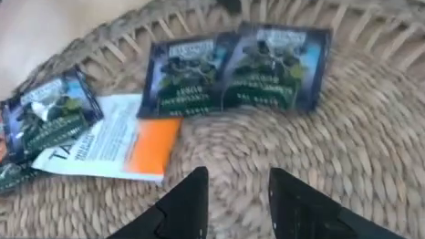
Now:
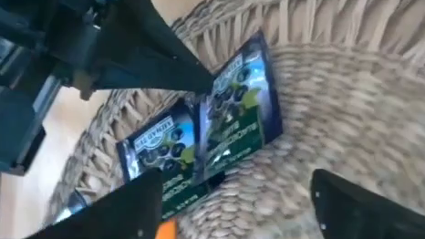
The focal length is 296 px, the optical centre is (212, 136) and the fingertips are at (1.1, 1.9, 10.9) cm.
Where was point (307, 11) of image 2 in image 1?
[359, 22]
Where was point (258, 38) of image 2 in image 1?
[324, 35]
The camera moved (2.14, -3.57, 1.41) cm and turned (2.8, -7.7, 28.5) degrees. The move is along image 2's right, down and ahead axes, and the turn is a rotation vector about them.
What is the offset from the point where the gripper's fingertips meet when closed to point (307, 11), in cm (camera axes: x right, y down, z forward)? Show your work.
Match in image 1: (359, 22)
Lens distortion: small
Without the rotation = (359, 22) rotated by (-2.8, 7.7, -28.5) degrees = (332, -37)
Disparity in y = -37 - 11 = -48 px
Pixels from centre = -37 - 136 = -173 px
Depth = (focal length × move down - pixels from centre × move ahead) / disparity = (296 × (-3.57) - (-173) × 1.41) / (-48) = (-1056.72 - (-243.93)) / (-48) = -812.79 / (-48) = 16.9 cm
Right of the camera = (x - centre x) × depth / focal length = (307 - 212) × 16.9 / 296 = 5.4 cm
Down from the camera = (y - centre y) × depth / focal length = (11 - 136) × 16.9 / 296 = -7.1 cm
Offset = (right, down, depth) - fingertips = (5.4, -7.1, 16.9) - (1.1, 1.9, 10.9) = (4.3, -9.0, 6.0) cm
Would the fingertips close on that exact spot? no
